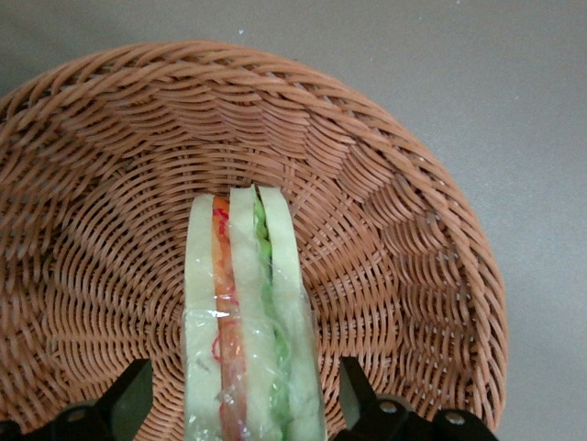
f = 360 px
Who is nearer to the camera, pixel (537, 377) or the sandwich at (249, 313)? The sandwich at (249, 313).
Who is nearer to the camera, pixel (496, 372) or pixel (333, 358)? Pixel (496, 372).
Does pixel (404, 14) sit beyond the 50 centimeters mark from the camera? Answer yes or no. No
Tell me the distance from the viewpoint to pixel (275, 14). Roughly 19.9 centimeters from the viewpoint.
